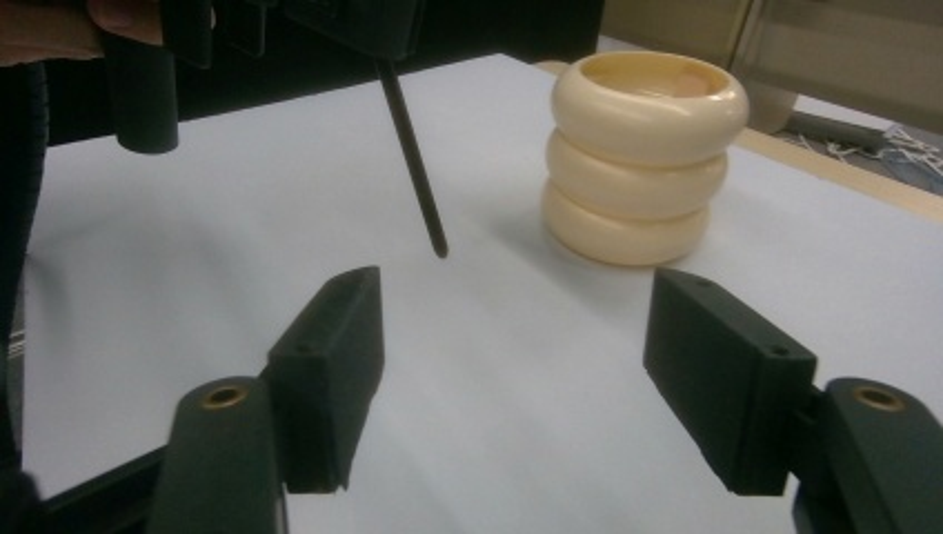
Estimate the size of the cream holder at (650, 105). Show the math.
Physical size ≈ 12.8 cm
Opposite edges: (636, 263), (654, 54)
Size in pixels = √((654 − 636)² + (263 − 54)²) = 210 px
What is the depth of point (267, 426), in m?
0.060
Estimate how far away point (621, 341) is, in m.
0.243
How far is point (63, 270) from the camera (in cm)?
28.4
